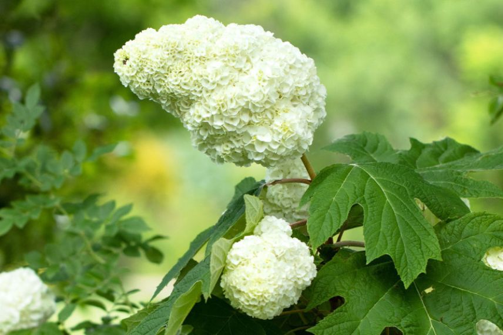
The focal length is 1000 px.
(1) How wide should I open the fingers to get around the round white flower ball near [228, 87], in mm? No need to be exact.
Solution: 143
